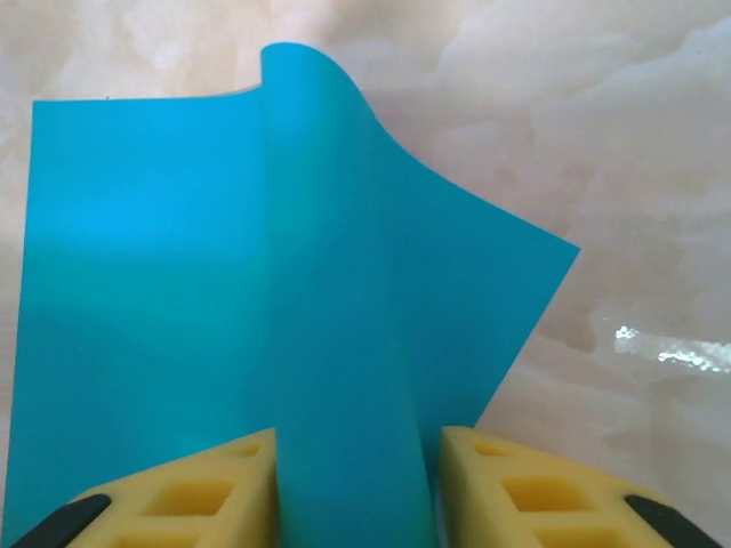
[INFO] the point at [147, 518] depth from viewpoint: 58 mm.
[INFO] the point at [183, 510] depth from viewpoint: 71 mm.
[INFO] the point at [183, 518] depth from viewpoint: 58 mm.
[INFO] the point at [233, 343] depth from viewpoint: 105 mm.
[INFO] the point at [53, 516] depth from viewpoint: 59 mm.
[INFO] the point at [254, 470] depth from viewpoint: 71 mm.
